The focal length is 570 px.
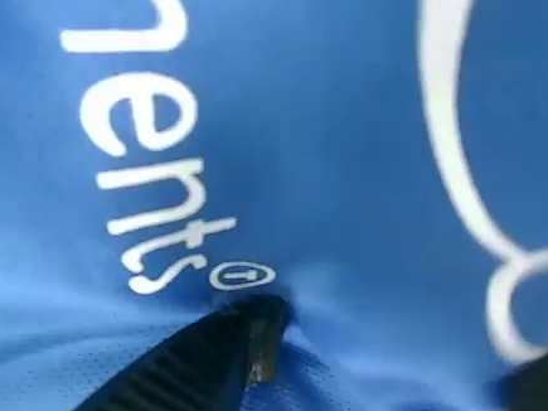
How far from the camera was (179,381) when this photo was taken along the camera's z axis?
9.6 centimetres

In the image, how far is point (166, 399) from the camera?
9.4 cm

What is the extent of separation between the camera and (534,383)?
0.305ft

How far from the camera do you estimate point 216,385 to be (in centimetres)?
9.7

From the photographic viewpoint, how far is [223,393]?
99 millimetres
